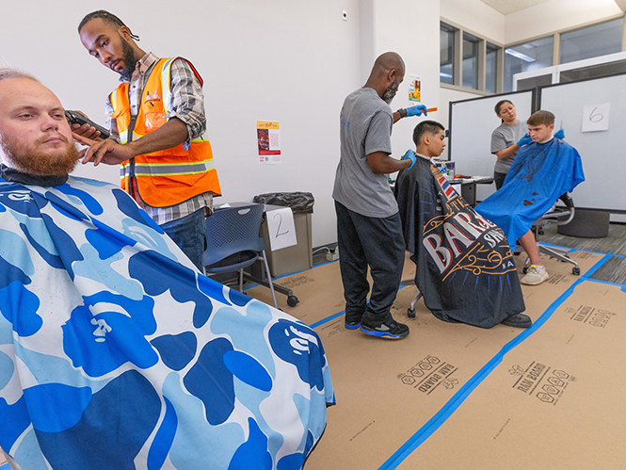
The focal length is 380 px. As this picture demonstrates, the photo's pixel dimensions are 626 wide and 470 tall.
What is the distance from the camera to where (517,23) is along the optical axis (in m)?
6.23

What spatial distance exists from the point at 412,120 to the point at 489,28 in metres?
2.83

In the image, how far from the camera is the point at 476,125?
15.4 ft

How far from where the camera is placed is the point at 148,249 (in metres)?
0.93

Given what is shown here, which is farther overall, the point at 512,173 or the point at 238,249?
the point at 512,173

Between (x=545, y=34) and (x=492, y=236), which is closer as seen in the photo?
(x=492, y=236)

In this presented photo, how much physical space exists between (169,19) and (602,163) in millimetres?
4001

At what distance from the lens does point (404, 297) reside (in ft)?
8.75

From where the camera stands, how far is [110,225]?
97 centimetres

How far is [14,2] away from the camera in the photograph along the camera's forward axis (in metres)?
2.01

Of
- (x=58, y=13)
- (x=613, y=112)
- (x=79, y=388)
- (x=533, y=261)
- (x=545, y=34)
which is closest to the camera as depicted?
(x=79, y=388)

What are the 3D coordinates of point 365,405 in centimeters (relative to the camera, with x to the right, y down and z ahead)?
(21, 69, 154)

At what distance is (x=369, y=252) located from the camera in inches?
75.1

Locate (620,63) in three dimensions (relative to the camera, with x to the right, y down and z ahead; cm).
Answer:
(403, -225, 519)

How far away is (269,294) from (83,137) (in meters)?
1.94

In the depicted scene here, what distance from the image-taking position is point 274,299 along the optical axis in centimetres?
251

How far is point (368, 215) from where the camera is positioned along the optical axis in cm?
184

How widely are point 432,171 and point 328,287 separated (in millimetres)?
1168

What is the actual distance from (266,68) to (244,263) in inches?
73.6

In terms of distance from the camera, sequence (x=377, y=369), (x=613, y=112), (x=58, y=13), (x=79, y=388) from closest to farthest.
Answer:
(x=79, y=388), (x=377, y=369), (x=58, y=13), (x=613, y=112)

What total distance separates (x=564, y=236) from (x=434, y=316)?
9.26ft

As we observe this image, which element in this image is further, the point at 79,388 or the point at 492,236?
the point at 492,236

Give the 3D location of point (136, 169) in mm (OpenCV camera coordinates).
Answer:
(-610, -228, 1275)
